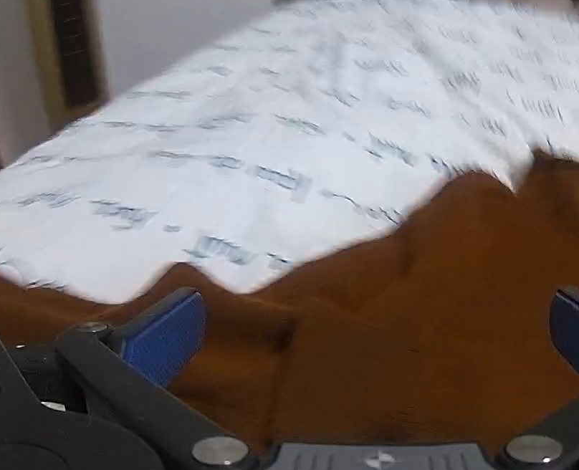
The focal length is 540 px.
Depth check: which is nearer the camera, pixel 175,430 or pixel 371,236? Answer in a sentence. Pixel 175,430 is the nearer one.
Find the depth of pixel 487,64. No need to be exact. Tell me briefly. Estimated at 49 cm.
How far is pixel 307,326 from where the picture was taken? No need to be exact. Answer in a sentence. It's roughly 24 cm from the lens.
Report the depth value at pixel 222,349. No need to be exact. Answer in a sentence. Pixel 222,349 sits about 24 cm away.
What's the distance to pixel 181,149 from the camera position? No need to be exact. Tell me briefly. Around 38 cm.
